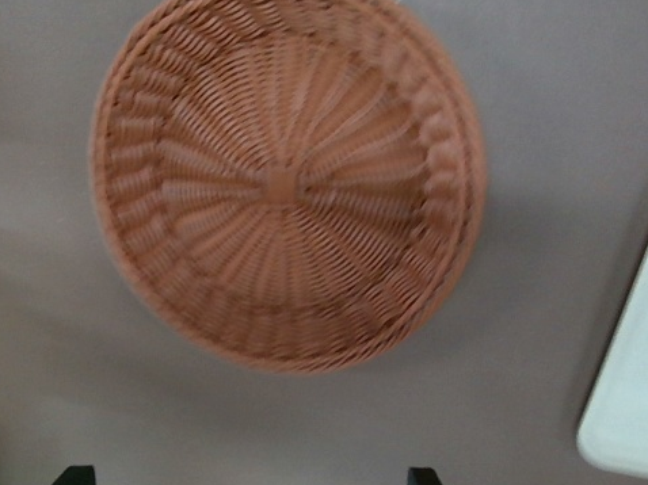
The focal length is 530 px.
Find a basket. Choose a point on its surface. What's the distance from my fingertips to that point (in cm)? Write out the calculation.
Where the fingertips would meet: at (256, 473), depth ≈ 16.3 cm
Basket: at (289, 152), depth ≈ 41.3 cm
Ahead = object depth - fingertip depth = 41.3 - 16.3 = 25.0 cm
Right of the fingertips ≈ 0.8 cm
Down from the fingertips ≈ -17.2 cm
Total distance = sqrt(ahead^2 + right^2 + down^2) = sqrt(25.0^2 + 0.8^2 + (-17.2)^2) = 30.4 cm
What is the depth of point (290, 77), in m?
0.391
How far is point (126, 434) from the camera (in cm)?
57.4
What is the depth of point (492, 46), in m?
0.365
